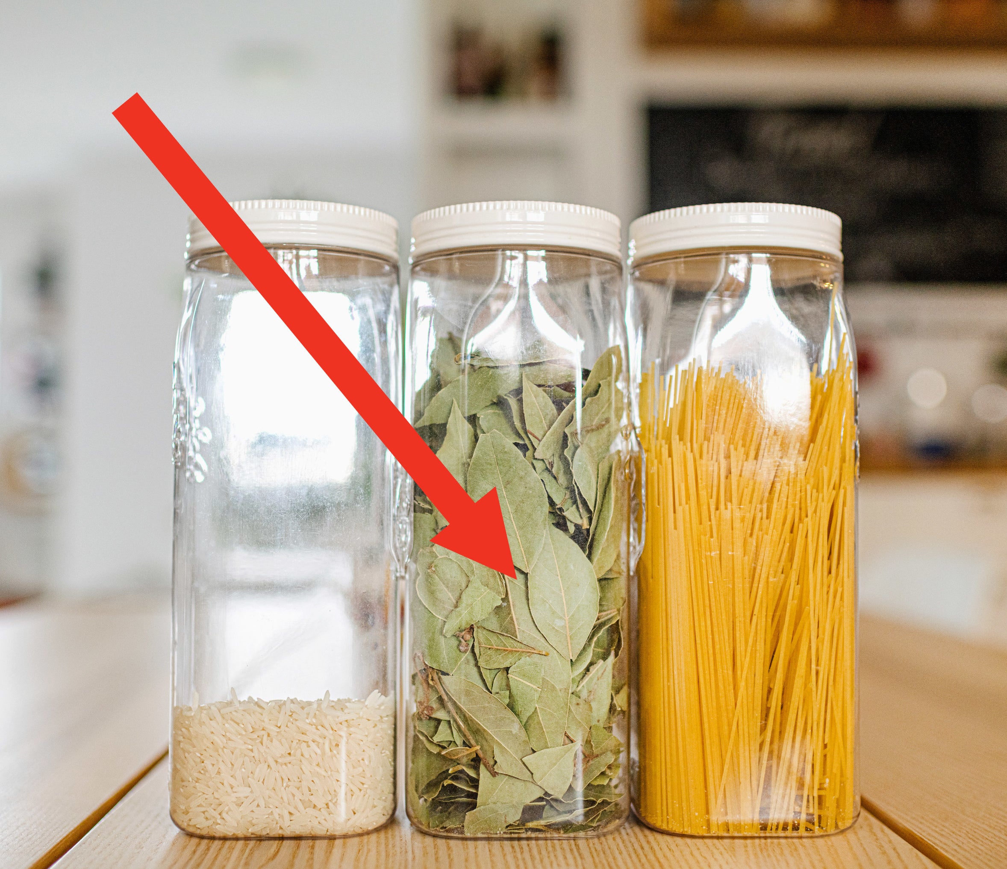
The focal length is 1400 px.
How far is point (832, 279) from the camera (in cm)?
71.3
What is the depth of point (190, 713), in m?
0.685
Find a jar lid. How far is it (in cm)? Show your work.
Location: (736, 229)
Endpoints: (629, 230), (841, 227)
Apparent size = sqrt((841 - 629)^2 + (230 - 227)^2) = 212 px
Real size ≈ 10.5 cm
Distance from the camera = focal length * real size / apparent size = 1400 * 10.5 / 212 = 69.3 cm
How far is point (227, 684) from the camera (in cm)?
68.9
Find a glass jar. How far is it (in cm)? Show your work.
Location: (281, 538)
Endpoints: (276, 835), (291, 201)
Apparent size = sqrt((291 - 276)^2 + (835 - 201)^2) = 634 px
Real size ≈ 31.1 cm
Distance from the camera = focal length * real size / apparent size = 1400 * 31.1 / 634 = 68.7 cm
